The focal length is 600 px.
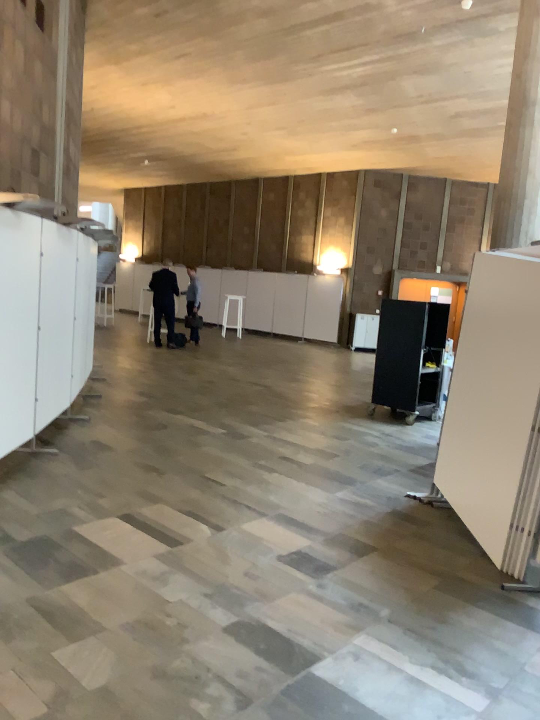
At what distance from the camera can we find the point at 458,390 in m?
4.25

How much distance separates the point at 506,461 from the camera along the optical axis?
3.47 meters

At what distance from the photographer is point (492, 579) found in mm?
3367

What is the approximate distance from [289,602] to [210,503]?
1.34 m

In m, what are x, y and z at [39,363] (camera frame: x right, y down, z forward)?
(-1.93, 0.04, 4.98)

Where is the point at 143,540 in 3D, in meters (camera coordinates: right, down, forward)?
(-0.75, 1.06, 3.49)

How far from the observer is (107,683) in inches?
89.3

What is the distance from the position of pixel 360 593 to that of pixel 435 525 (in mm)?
1220

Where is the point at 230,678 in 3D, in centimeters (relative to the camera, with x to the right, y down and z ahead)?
(-16, 127, 237)

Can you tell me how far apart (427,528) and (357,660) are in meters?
1.65

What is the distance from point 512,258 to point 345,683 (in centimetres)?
268

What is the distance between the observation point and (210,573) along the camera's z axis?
3.16m

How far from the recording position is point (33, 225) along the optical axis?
465 centimetres

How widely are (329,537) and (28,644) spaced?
1.89 metres

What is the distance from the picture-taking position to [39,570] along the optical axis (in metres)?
3.04

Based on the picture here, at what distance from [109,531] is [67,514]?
373 millimetres

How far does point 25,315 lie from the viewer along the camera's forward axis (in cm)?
455

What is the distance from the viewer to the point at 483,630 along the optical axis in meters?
2.83
